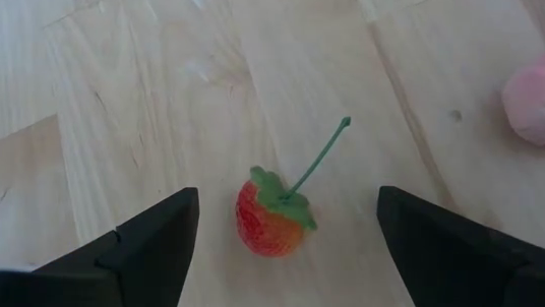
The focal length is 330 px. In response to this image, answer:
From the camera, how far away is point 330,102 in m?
0.11

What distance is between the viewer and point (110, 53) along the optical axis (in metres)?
0.14

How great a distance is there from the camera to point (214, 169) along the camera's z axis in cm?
12.1

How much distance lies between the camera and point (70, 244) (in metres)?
0.13

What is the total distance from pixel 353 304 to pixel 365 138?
5.2 cm

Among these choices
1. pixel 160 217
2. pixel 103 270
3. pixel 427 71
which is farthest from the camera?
pixel 427 71

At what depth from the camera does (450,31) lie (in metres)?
0.10

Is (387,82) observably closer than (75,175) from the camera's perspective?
Yes

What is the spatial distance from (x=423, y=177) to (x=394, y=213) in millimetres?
16

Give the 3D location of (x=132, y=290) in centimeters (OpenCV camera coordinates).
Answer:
(-2.7, 2.7, 6.4)

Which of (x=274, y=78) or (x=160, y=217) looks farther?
(x=274, y=78)

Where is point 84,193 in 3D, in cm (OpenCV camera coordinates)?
(-7.8, 1.7, 13.4)

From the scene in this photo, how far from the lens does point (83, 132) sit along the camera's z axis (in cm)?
13.8

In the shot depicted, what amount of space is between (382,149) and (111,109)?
10.9 cm

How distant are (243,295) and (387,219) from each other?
0.179 feet

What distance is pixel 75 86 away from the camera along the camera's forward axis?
142 mm

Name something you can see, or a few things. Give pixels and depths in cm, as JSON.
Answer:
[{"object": "green stalk", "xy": [318, 160], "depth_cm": 11.1}]

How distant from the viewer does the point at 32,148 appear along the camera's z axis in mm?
144
